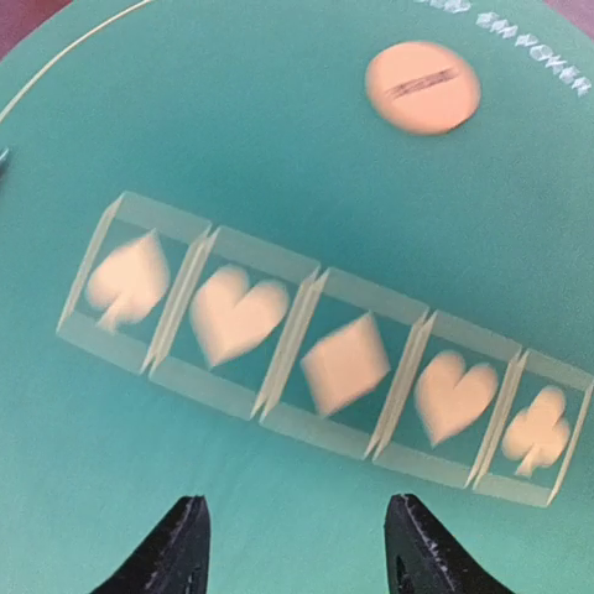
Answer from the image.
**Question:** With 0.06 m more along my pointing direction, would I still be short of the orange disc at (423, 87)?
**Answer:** Yep.

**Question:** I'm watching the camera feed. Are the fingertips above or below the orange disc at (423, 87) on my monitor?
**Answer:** In the photo, the fingertips are below the orange disc at (423, 87).

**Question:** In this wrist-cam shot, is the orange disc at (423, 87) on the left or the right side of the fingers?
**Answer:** Right, I think.

